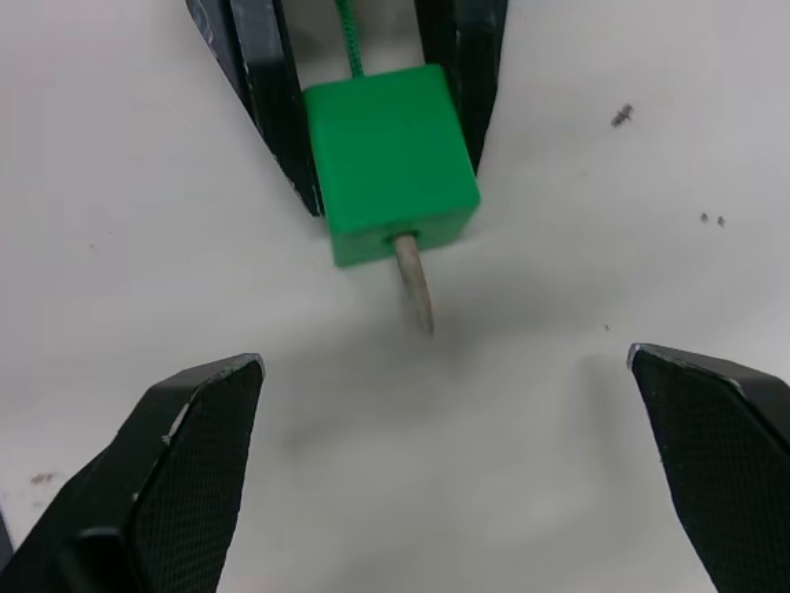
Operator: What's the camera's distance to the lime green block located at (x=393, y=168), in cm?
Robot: 10.2cm
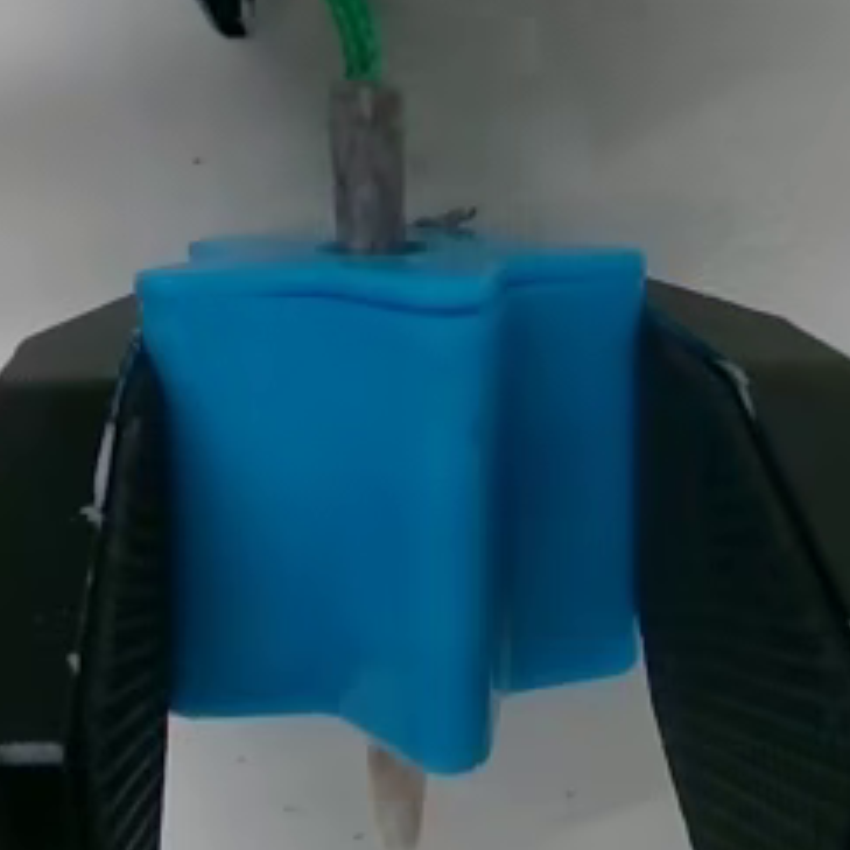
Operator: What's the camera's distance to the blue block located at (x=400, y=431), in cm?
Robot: 7.9cm
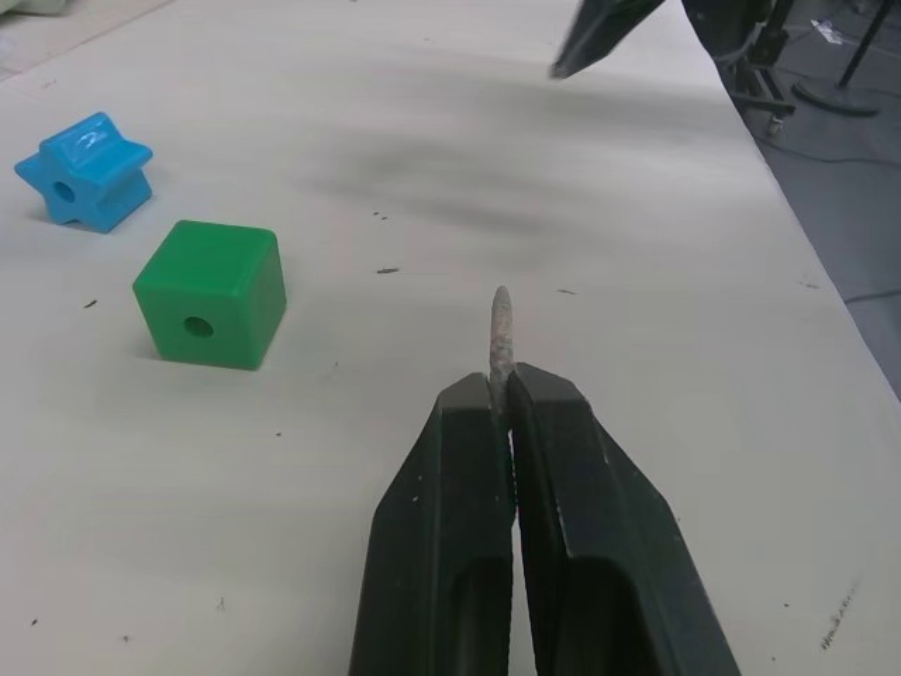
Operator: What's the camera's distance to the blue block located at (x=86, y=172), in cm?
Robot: 18.4cm
